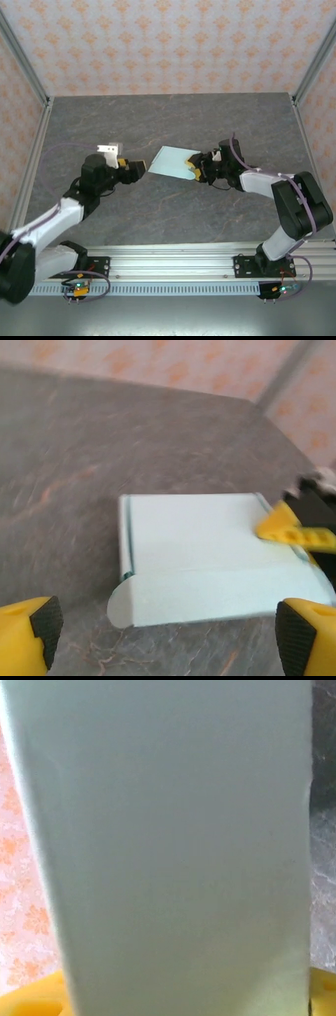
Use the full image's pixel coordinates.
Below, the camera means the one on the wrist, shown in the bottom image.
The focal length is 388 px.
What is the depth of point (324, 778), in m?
0.142
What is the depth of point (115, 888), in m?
0.057
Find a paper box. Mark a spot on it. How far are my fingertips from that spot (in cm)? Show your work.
Where the fingertips would meet: pixel (210, 982), depth ≈ 9.3 cm
Paper box: pixel (175, 879), depth ≈ 5.8 cm
Ahead = object depth − fingertip depth = 5.8 − 9.3 = -3.5 cm
Right of the fingertips ≈ -0.5 cm
Down from the fingertips ≈ -2.9 cm
Distance = √(ahead² + right² + down²) = √((-3.5)² + (-0.5)² + (-2.9)²) = 4.6 cm
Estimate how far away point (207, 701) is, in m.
0.052
